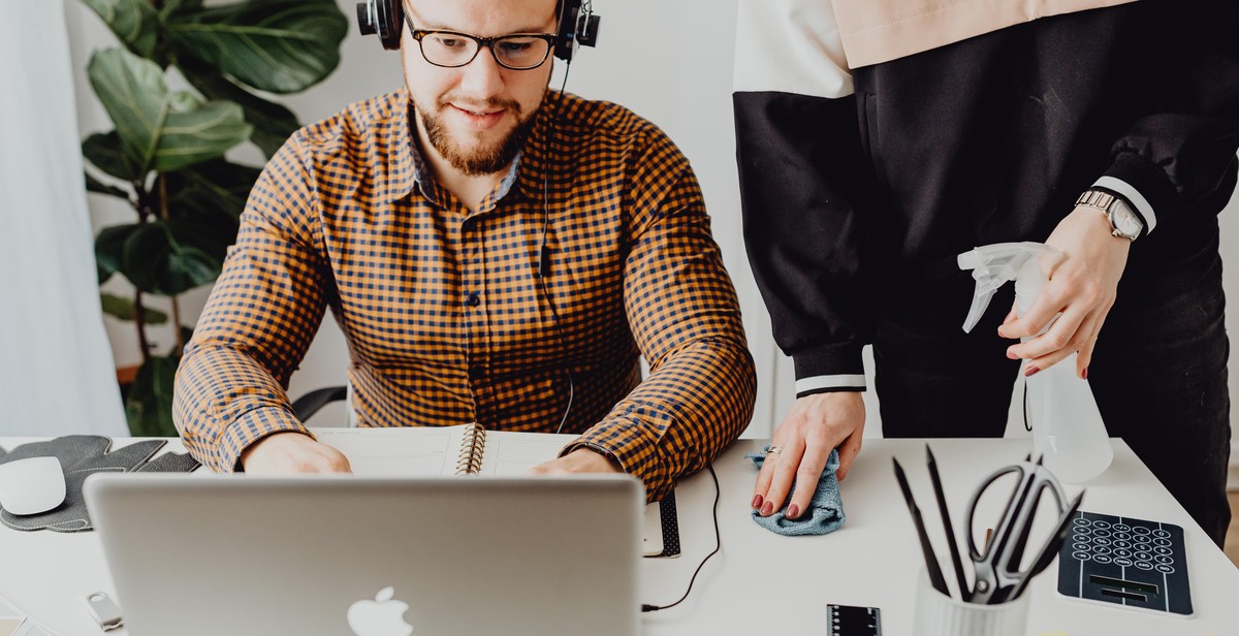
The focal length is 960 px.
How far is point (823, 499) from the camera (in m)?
0.985
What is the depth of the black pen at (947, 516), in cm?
68.3
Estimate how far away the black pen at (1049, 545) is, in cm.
65.2
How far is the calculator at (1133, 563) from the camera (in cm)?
90.7
